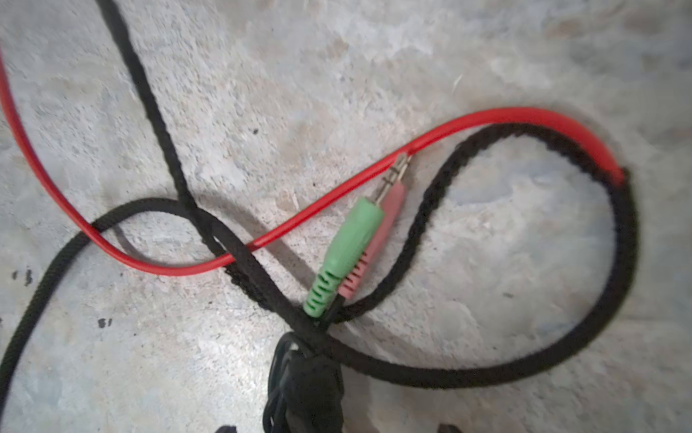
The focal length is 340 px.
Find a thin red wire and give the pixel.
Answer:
[521, 111]

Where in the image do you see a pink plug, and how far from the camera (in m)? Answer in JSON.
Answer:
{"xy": [391, 211], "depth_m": 0.102}

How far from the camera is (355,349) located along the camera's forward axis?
0.324ft

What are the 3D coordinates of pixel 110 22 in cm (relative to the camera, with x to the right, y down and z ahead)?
(-9.8, -7.4, 14.5)

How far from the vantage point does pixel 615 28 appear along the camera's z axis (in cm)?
9.7

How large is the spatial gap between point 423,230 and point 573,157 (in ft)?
0.140

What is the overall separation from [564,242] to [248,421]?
11.0 cm

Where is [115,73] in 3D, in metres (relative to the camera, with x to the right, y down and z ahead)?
(-0.094, -0.054, 0.142)

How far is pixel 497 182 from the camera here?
9.9 cm

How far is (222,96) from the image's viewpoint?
127mm

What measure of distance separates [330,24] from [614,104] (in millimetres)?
86

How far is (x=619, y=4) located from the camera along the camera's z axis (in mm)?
98

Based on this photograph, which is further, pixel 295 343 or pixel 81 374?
pixel 81 374

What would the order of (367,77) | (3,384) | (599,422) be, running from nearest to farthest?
(599,422) → (367,77) → (3,384)

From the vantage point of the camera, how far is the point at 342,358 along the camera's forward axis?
0.096 meters

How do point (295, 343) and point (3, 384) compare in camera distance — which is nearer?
point (295, 343)

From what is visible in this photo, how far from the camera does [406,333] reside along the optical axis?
10.0 centimetres

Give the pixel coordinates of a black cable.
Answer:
[623,251]

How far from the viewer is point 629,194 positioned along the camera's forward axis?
0.294ft

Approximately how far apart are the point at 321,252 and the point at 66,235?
11.4 centimetres

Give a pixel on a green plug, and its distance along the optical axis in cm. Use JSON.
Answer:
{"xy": [347, 246], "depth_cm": 9.1}
